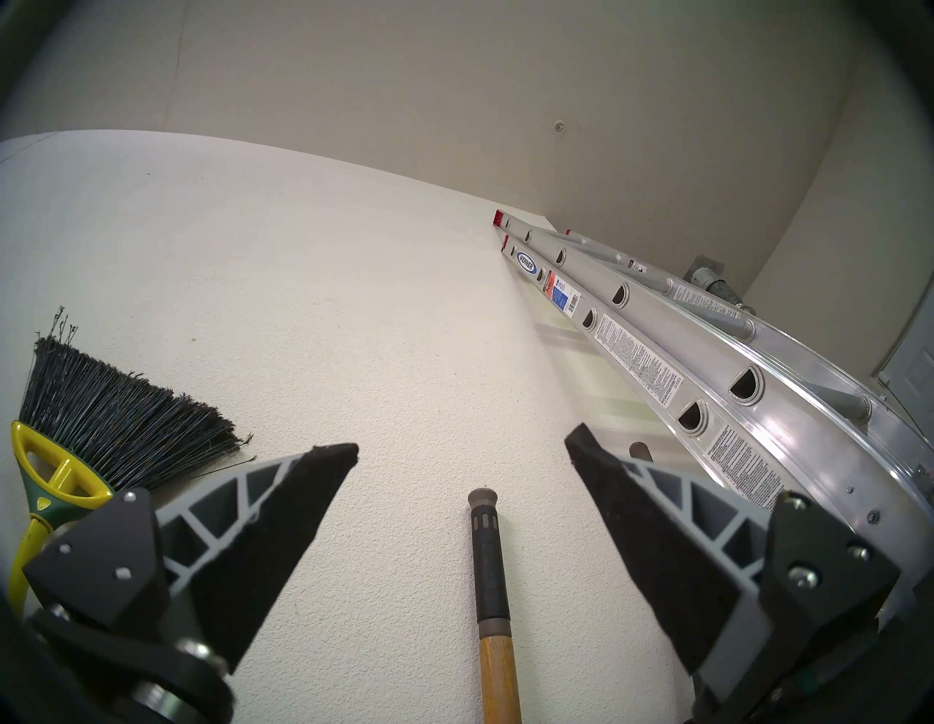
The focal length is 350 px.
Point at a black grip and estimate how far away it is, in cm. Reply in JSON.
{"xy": [484, 526], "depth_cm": 43.1}
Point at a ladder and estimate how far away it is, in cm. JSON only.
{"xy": [770, 418], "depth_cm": 32.9}
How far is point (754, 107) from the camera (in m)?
1.652
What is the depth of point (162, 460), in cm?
38.0
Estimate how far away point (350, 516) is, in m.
0.433
